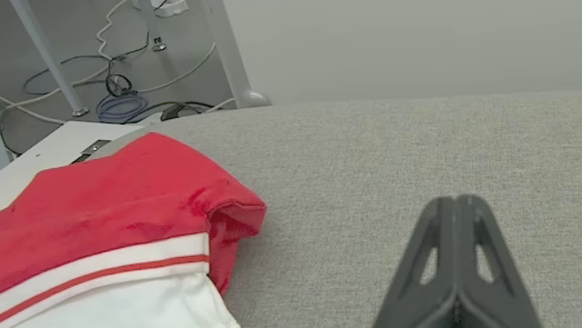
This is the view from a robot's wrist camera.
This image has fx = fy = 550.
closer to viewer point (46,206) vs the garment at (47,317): The garment at (47,317)
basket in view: No
